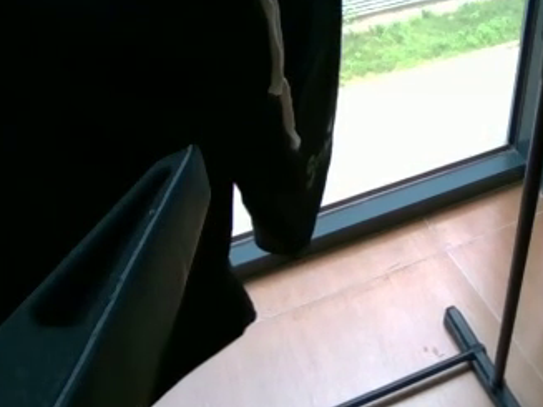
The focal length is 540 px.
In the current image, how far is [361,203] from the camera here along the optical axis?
1.402 meters

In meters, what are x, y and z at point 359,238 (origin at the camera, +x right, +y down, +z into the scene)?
(0.229, 0.090, 1.383)

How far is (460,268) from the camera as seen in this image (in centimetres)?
125.9

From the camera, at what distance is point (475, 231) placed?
1.327m

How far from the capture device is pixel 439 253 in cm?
130.3

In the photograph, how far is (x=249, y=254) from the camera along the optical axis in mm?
1337

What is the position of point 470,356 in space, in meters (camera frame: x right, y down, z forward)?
(0.420, 0.326, 1.094)

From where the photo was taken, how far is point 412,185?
55.87 inches

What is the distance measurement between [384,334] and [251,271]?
0.361 meters

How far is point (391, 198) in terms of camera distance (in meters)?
1.397

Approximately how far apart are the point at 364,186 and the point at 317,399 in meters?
0.591

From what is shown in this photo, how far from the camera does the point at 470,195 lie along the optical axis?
4.611 feet

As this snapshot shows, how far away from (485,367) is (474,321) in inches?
4.55

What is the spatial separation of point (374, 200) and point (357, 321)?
34.2 centimetres

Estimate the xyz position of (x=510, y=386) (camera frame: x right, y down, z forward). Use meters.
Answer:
(0.489, 0.378, 1.047)

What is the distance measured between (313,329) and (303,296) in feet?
0.313

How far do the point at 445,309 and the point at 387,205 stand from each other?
32.0cm

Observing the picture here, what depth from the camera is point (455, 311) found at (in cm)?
116.7
